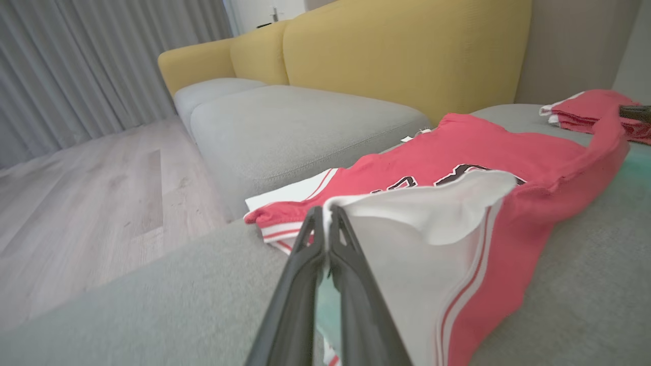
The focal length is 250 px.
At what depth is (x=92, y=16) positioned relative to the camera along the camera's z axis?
7.397 feet

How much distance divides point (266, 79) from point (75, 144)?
96.55 inches

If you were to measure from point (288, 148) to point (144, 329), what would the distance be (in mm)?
421

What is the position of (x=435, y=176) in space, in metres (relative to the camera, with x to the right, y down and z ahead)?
(0.138, -0.021, 0.309)

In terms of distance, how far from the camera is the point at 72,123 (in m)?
2.48

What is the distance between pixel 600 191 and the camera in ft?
0.78

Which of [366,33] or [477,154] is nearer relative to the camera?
[477,154]

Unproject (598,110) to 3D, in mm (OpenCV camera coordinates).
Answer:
(411, -125, 350)

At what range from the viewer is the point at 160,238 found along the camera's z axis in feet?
3.09

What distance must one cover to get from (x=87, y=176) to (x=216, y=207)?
1.31 m

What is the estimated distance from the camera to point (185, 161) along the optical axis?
1.59m

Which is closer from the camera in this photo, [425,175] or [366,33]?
[425,175]

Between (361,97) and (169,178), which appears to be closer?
(361,97)

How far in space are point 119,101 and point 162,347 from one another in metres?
3.42

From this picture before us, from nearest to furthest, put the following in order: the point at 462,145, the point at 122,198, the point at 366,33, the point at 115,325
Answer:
the point at 115,325 → the point at 462,145 → the point at 366,33 → the point at 122,198

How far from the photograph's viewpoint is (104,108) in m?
2.57

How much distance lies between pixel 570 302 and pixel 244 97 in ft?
3.89

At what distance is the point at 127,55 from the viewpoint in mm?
2520

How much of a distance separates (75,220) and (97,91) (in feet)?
7.02

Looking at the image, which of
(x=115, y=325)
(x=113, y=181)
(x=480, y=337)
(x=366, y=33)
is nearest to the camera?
(x=480, y=337)

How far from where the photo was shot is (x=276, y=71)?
1526 millimetres

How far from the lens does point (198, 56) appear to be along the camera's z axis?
2.17 meters

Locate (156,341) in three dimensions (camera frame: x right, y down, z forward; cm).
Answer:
(-13.1, 11.6, 18.8)
